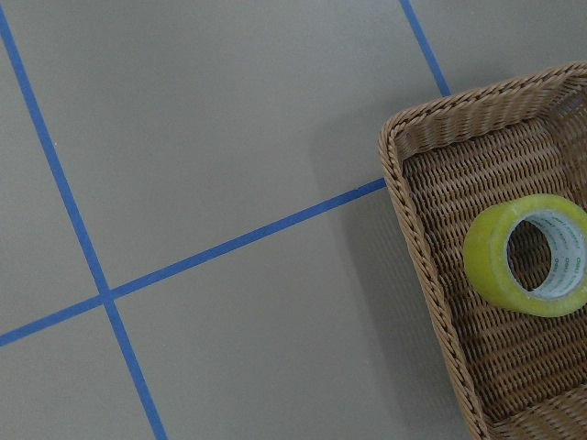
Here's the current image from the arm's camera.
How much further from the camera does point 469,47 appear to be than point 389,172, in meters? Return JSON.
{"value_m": 0.085}
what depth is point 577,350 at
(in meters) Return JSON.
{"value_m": 0.429}
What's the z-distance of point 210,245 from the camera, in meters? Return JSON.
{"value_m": 0.425}
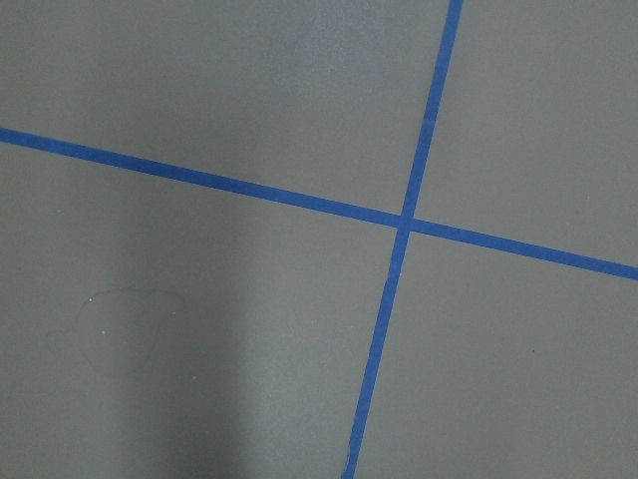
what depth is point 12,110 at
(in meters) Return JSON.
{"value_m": 0.340}
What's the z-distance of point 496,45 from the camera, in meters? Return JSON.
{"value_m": 0.363}
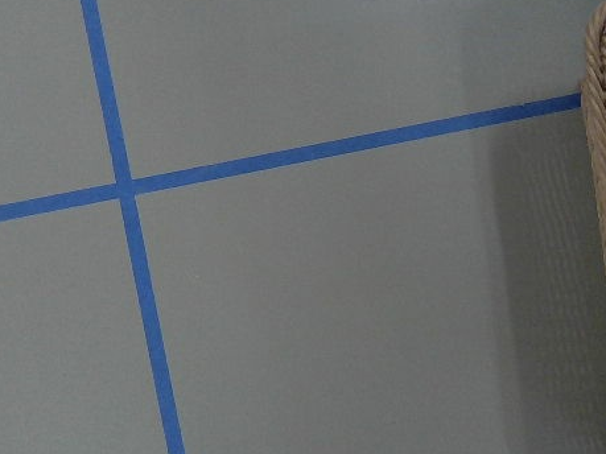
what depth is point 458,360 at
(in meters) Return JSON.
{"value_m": 0.406}
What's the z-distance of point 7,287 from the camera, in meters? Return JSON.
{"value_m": 0.384}
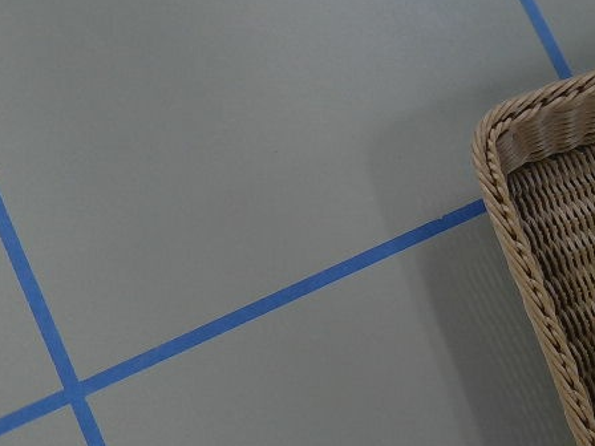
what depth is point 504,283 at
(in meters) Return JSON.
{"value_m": 0.419}
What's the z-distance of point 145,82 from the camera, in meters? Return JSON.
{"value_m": 0.440}
